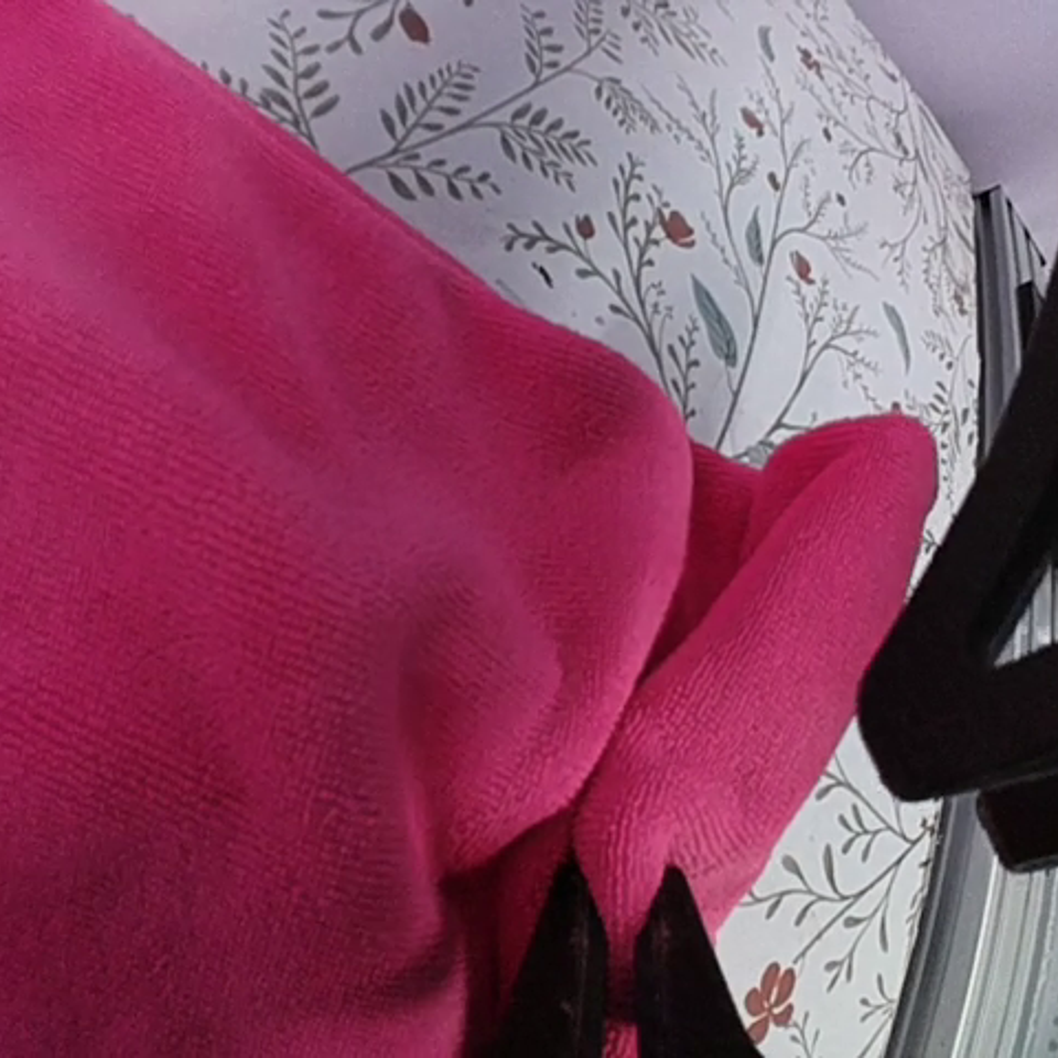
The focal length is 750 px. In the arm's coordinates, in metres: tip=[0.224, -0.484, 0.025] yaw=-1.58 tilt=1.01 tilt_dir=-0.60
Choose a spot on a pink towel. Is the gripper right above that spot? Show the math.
Pink towel: pixel (347, 600)
Where the gripper would land: (531, 881)
Offset right in the picture ≈ -0.044 m
Offset up in the picture ≈ 0.034 m
Picture right, in the arm's axes = (cos(yaw), sin(yaw)) = (cos(-1.58), sin(-1.58)) = (-0.009, -1.000)
Picture up, in the arm's axes = (-sin(yaw), cos(yaw)) = (1.000, -0.009)
Move = offset right * picture right + offset up * picture up = -0.044 * (-0.009, -1.000) + 0.034 * (1.000, -0.009) = (0.034, 0.044) m
Target = tip + move = (0.224, -0.484) + (0.034, 0.044) = (0.258, -0.440) m
Distance to move = sqrt(0.034^2 + 0.044^2) = 0.056 m
Lined up (within 0.02 m)? 0.056 >= 0.02, so no
